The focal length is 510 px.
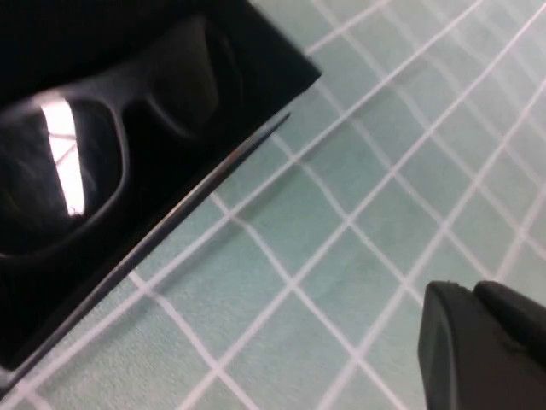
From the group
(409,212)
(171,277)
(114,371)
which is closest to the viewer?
(114,371)

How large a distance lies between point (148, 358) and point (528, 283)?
0.197m

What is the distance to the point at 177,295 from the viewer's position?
17.7 centimetres

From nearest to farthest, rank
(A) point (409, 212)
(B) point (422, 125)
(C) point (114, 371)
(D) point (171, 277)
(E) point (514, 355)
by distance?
(E) point (514, 355) → (C) point (114, 371) → (D) point (171, 277) → (A) point (409, 212) → (B) point (422, 125)

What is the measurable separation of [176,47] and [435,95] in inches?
6.71

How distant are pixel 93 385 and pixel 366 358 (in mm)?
102

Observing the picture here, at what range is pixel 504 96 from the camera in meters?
0.327

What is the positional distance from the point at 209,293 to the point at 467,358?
11.5cm

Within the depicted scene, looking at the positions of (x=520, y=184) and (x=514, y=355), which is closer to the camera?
(x=514, y=355)

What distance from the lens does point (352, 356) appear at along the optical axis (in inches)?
7.83

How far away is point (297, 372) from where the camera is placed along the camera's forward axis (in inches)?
7.31

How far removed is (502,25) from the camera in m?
0.365

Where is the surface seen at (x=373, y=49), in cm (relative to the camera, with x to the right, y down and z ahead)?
(5.7, -9.0, 28.6)

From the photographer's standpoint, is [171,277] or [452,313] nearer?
[452,313]

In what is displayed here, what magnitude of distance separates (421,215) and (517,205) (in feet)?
0.240

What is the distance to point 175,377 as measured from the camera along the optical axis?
0.166 m

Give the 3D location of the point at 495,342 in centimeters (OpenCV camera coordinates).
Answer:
(3.7, 2.1, 8.5)

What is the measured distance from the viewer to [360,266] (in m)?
0.219

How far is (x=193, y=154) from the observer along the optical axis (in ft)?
0.554

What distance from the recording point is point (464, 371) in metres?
0.077

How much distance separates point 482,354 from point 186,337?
112 millimetres

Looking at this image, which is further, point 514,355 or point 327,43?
point 327,43

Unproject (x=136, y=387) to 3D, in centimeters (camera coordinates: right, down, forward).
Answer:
(-4.1, 5.4, 16.0)
